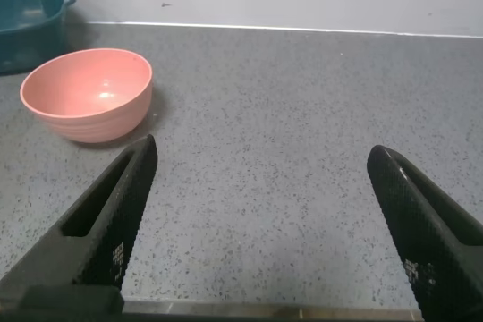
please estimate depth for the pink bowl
41.0 cm
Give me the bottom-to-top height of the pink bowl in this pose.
6.8 cm
